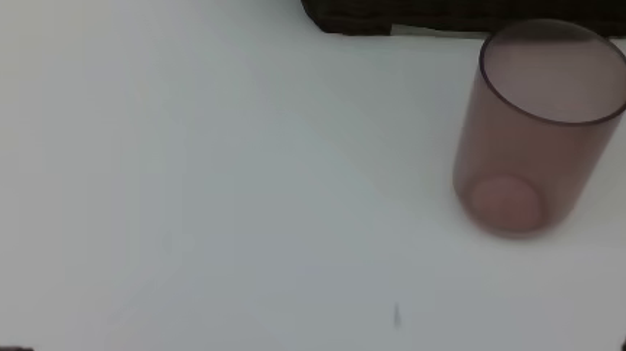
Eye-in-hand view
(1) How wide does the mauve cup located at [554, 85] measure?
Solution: 6.4 cm
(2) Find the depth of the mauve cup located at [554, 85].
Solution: 42.2 cm
